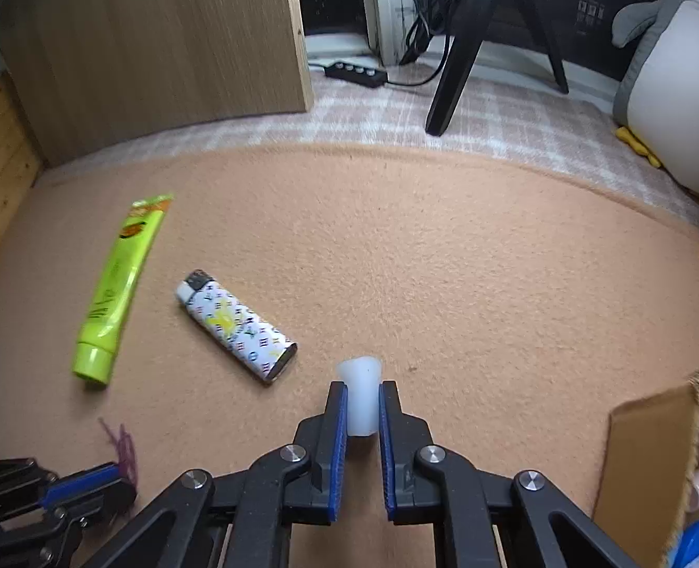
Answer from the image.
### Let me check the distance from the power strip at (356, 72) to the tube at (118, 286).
27.9 cm

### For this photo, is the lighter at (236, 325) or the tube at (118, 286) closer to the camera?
the lighter

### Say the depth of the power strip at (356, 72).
27.0 cm

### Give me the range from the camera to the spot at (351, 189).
19.8 cm

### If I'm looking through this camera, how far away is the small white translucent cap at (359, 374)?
12.4 cm

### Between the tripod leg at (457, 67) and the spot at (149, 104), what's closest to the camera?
the tripod leg at (457, 67)

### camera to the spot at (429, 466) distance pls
6.9 cm

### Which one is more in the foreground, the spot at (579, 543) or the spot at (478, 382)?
the spot at (579, 543)

